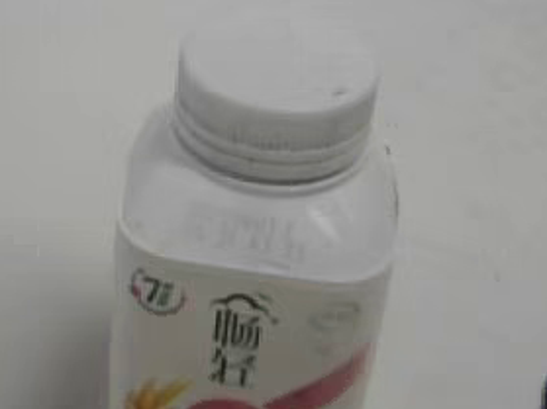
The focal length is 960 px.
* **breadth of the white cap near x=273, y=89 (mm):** 37
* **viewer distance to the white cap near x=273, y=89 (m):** 0.176
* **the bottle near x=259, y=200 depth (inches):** 7.1
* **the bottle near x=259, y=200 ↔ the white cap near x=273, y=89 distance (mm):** 21
